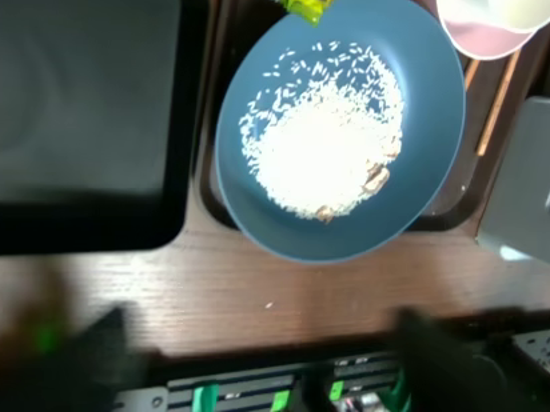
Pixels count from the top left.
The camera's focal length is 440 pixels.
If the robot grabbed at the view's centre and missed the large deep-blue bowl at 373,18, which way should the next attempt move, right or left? Right.
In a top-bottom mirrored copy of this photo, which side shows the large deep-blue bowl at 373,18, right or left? Right.
